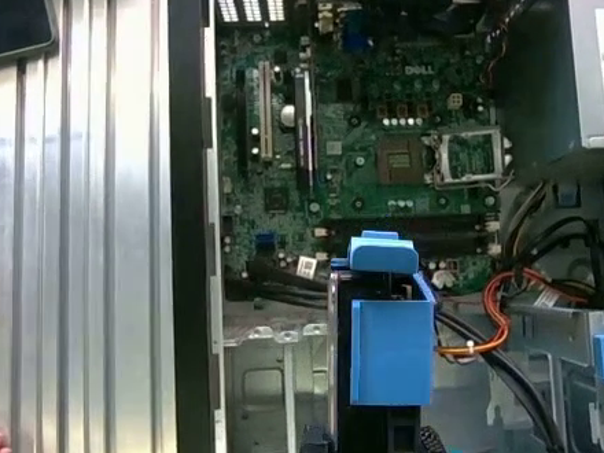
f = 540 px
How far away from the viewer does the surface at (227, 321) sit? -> About 18.5 in
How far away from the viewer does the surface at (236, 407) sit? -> About 18.5 in
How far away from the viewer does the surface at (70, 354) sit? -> About 18.9 in
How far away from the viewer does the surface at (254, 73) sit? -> About 19.1 in
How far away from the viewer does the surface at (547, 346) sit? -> About 15.1 in
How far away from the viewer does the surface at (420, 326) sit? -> About 5.1 in
